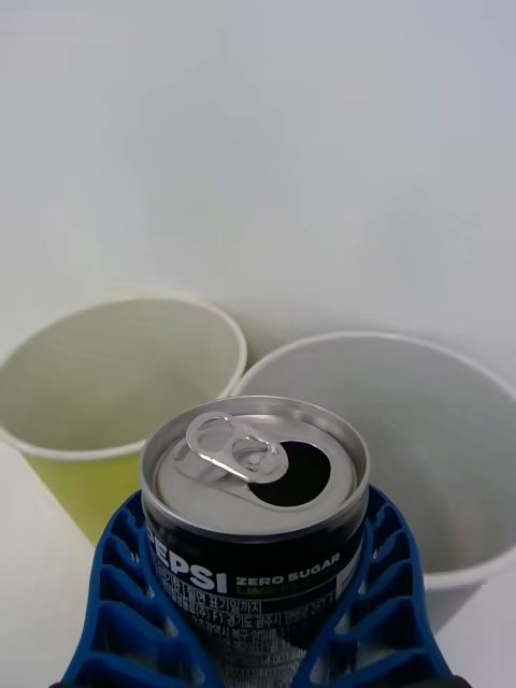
Input: From the camera, how far is point (431,48)?
Output: about 0.248m
Input: Point (112,430) and point (27,405): which of them is farther from the lens?
Output: point (112,430)
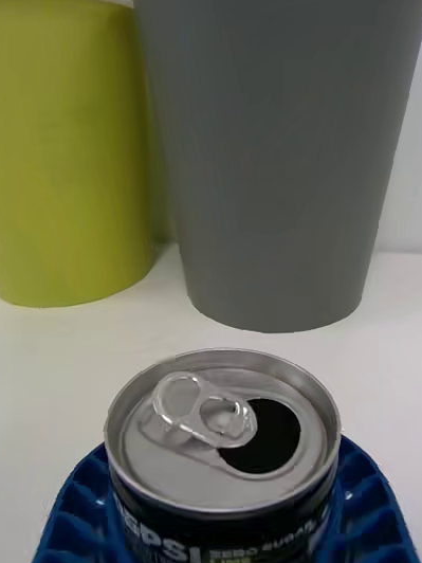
Input: From the camera, how far is point (36,164)?
Output: about 0.316m
Input: Point (79,363) and point (94,223): which of them is farther from the lens?
Output: point (94,223)
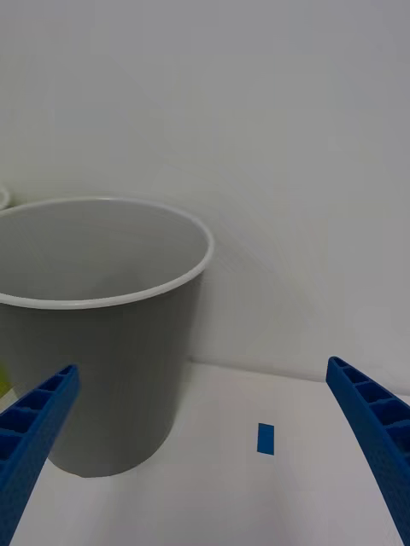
Input: From the camera, how far is point (348,292)?
Output: about 0.398m
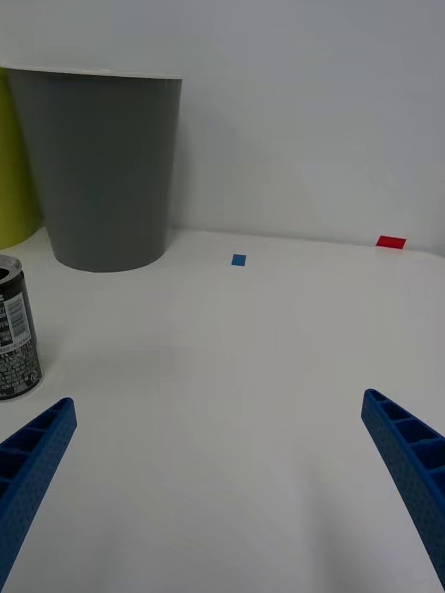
Input: From the camera, how far is point (357,513)?
Output: about 0.247m
